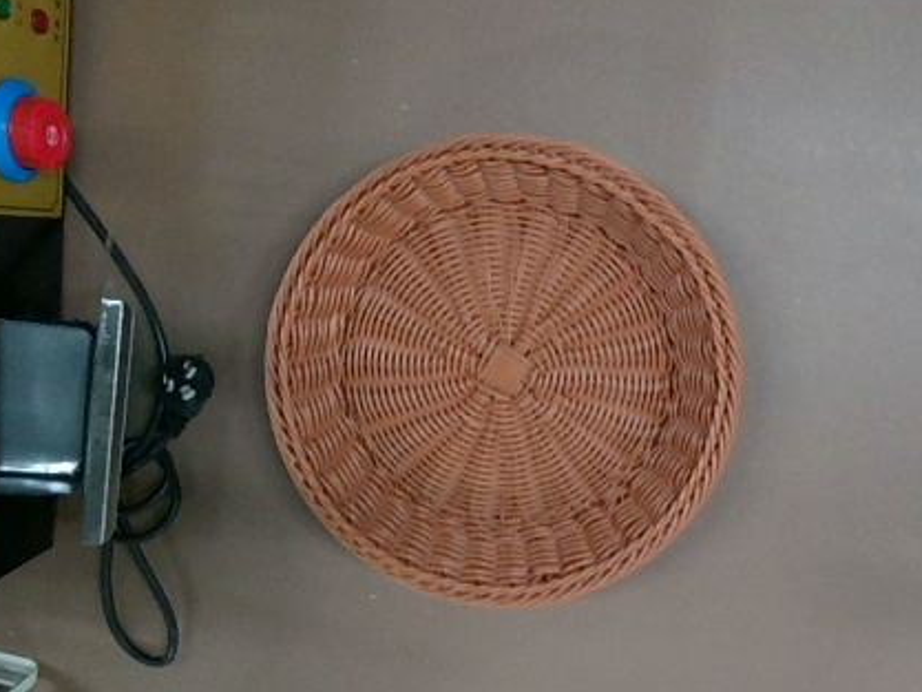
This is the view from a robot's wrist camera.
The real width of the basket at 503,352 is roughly 290 mm.
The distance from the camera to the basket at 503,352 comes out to 559 mm.
